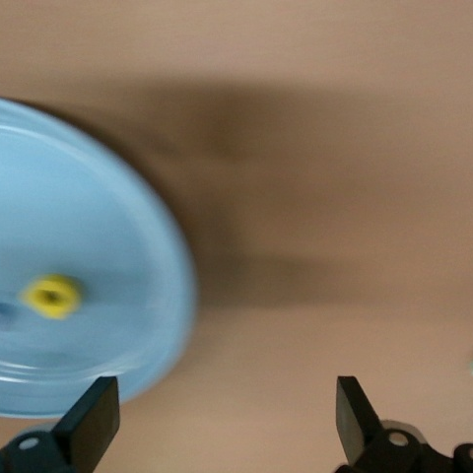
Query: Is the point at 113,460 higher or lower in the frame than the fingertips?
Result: Lower
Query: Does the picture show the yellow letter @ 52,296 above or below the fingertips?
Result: Above
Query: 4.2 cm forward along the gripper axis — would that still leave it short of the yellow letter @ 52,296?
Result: Yep
